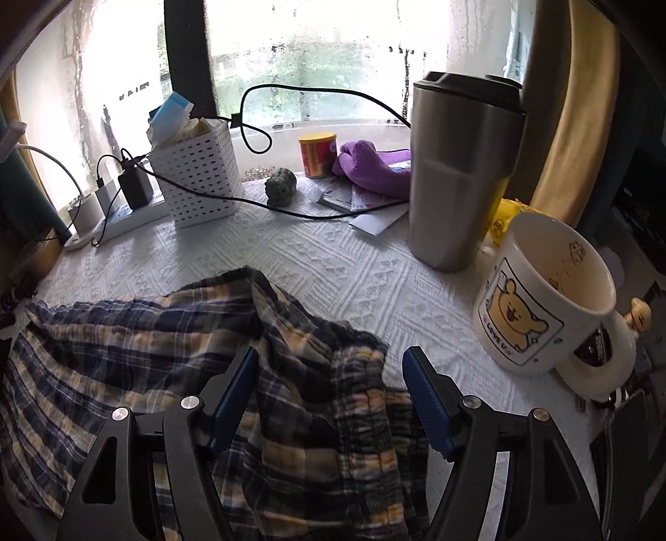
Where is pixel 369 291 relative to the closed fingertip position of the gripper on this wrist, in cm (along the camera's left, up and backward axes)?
(-3.0, 3.1, -7.9)

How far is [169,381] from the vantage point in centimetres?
13.4

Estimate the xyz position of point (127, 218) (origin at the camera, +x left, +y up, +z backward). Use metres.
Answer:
(0.325, 0.108, -0.307)

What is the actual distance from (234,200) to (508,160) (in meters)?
0.304

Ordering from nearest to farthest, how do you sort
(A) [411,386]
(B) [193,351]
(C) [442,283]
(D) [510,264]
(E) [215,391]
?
1. (E) [215,391]
2. (A) [411,386]
3. (D) [510,264]
4. (B) [193,351]
5. (C) [442,283]

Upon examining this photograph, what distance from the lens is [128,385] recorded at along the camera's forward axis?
136mm

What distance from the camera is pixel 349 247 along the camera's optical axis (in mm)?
246

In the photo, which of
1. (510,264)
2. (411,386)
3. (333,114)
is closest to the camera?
(411,386)

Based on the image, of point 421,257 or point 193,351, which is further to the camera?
point 421,257

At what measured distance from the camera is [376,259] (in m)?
0.233

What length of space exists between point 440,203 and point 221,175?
0.798 feet

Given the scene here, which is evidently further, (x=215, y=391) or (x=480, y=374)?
(x=480, y=374)

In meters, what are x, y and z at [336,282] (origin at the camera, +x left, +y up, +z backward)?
(-0.005, 0.002, -0.217)

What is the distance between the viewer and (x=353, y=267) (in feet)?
0.748

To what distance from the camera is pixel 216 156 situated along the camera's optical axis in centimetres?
25.0

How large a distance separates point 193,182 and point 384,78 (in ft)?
1.168

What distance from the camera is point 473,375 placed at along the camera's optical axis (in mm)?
151

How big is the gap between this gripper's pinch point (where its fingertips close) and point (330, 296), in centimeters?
8.3

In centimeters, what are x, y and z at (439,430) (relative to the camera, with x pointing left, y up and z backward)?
(-3.6, -4.7, -6.9)

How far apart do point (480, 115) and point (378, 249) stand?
6.06 inches

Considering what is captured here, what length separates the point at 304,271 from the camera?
229 mm

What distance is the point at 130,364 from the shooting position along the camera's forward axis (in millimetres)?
143

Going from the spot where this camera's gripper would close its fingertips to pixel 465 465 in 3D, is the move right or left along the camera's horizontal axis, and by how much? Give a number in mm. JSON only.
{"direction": "right", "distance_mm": 34}

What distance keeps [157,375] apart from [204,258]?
5.76 inches

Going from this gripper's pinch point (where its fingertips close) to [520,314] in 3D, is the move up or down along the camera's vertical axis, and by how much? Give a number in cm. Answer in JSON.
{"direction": "up", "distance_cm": 1.9}

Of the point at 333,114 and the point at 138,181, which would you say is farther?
the point at 333,114

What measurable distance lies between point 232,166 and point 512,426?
36.9cm
